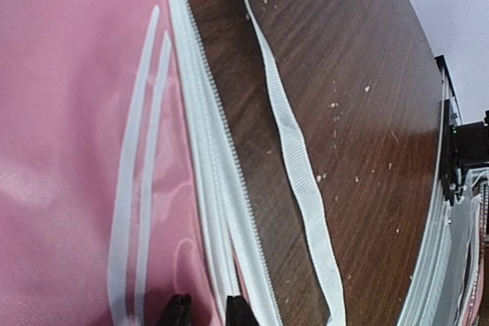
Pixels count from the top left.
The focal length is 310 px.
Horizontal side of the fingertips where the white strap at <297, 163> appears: right
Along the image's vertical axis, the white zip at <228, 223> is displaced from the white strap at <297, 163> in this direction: down.
